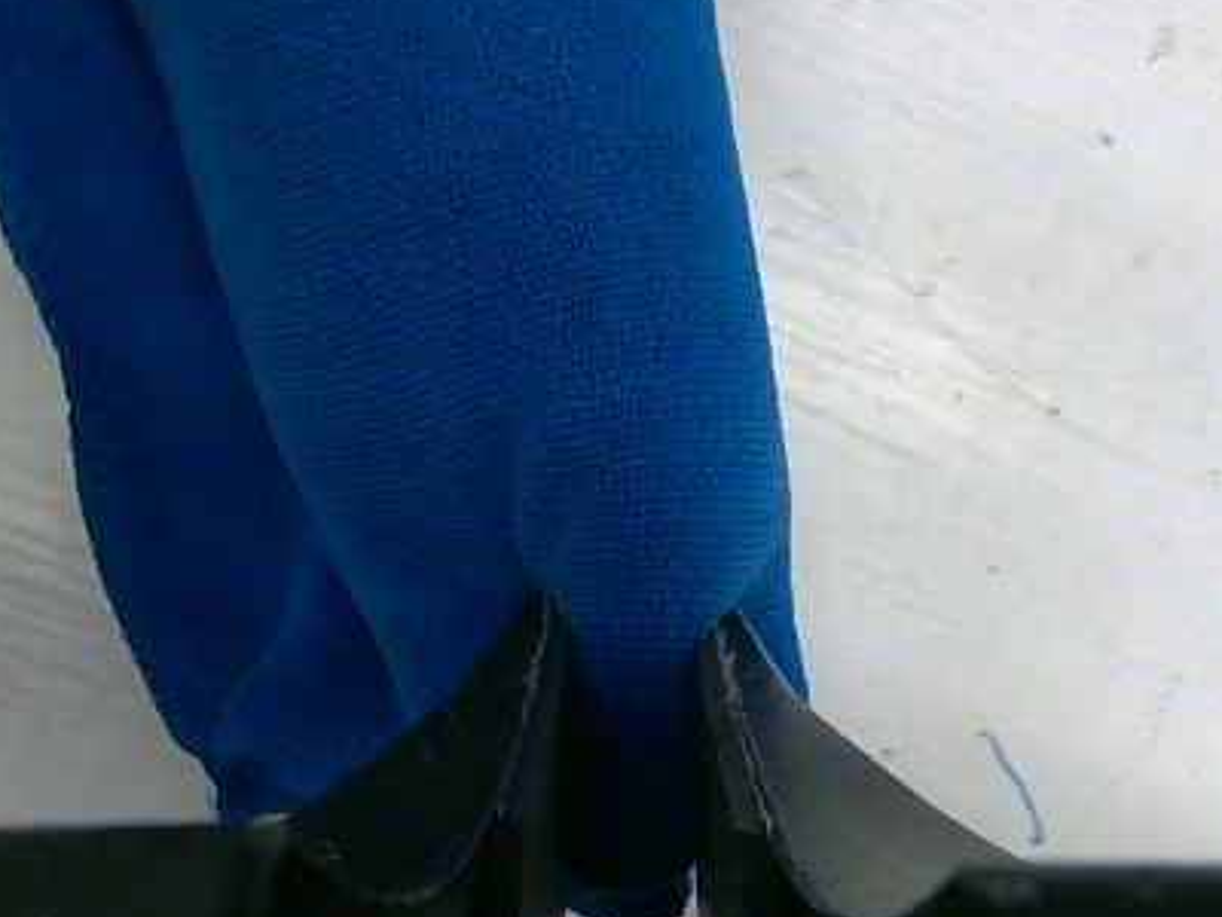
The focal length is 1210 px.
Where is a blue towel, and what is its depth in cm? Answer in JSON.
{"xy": [331, 22], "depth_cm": 14.7}
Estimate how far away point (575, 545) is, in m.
0.137
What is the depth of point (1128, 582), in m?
0.216
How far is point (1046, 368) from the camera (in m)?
0.211
